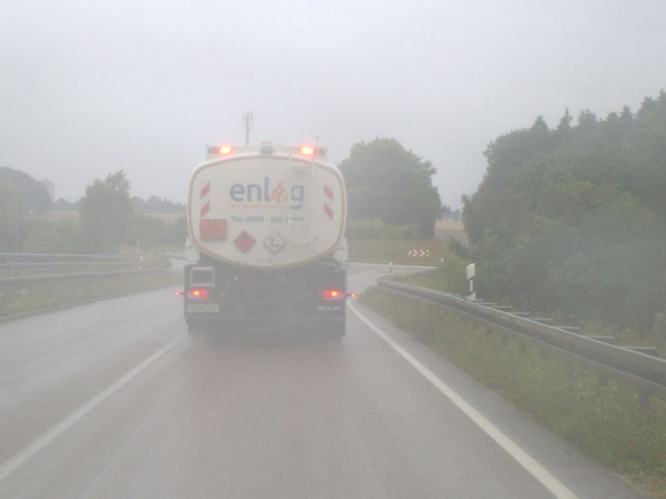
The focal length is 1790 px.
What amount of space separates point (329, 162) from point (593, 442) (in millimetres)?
13042

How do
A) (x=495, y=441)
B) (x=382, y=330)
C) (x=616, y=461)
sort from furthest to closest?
1. (x=382, y=330)
2. (x=495, y=441)
3. (x=616, y=461)

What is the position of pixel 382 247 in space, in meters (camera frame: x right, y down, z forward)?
(0.73, -0.02, 26.34)

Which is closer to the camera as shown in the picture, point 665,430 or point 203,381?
point 665,430

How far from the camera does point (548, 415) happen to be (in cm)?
1613

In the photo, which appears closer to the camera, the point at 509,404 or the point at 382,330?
the point at 509,404

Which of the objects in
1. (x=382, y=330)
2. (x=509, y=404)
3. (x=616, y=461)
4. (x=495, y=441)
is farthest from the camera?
(x=382, y=330)

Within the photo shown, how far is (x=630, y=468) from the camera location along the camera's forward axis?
12.6 m

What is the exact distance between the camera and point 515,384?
19.6 meters

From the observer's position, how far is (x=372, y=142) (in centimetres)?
2635

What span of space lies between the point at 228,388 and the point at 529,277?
2329 cm

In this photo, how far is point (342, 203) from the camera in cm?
2642

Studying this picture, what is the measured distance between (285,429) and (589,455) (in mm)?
13819

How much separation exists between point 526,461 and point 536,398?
148 inches

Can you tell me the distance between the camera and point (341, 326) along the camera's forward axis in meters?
26.3

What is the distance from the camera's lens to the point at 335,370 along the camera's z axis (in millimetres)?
26349

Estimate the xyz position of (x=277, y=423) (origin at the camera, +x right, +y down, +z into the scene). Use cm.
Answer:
(-82, 254, 2626)

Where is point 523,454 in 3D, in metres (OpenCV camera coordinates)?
(1.42, 1.52, 13.33)

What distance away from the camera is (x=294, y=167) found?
86.4ft

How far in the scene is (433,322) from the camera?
30517 millimetres

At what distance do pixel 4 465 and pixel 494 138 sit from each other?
15072 mm

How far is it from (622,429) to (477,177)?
40.2 feet

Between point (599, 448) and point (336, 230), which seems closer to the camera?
point (599, 448)
